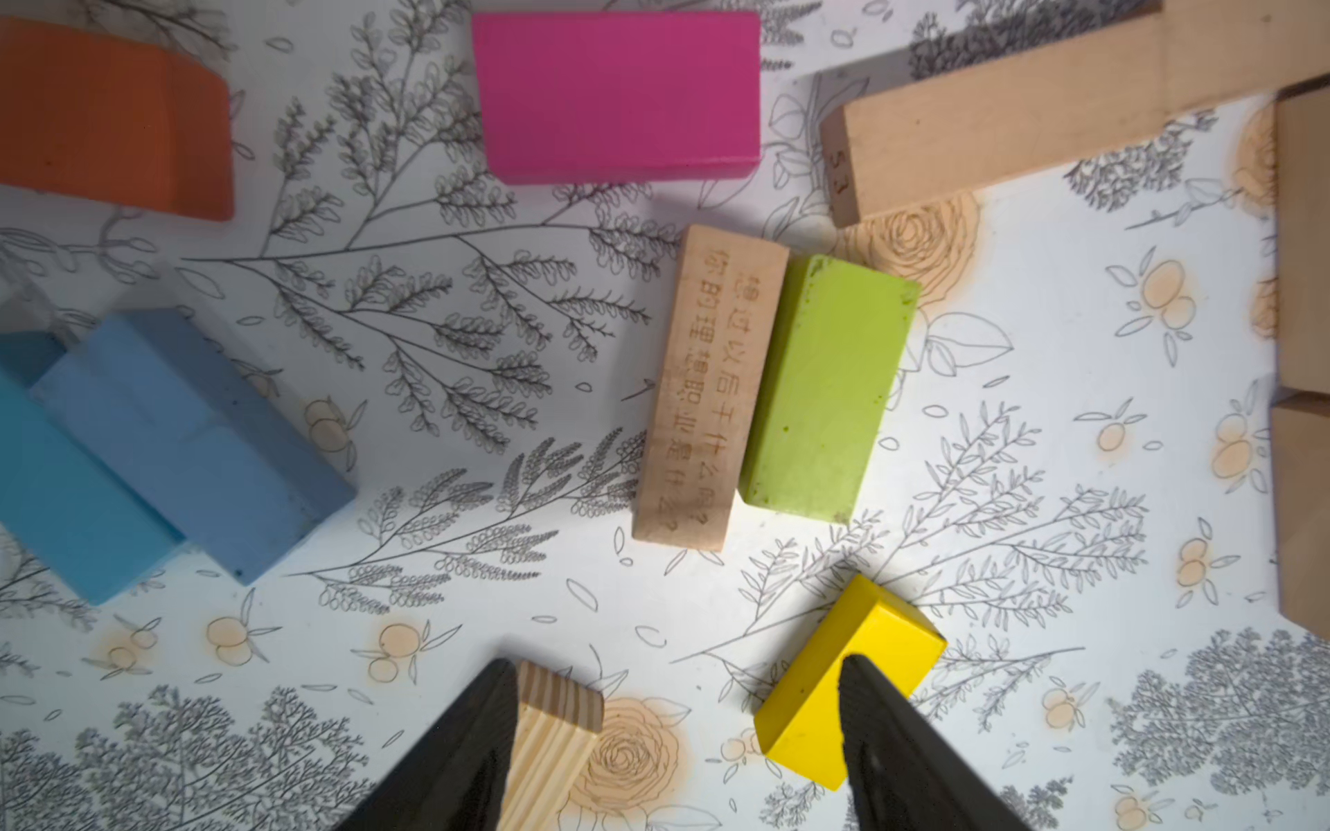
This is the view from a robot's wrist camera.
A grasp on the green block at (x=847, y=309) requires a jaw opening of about three centimetres.
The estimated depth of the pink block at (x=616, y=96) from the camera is ten centimetres.
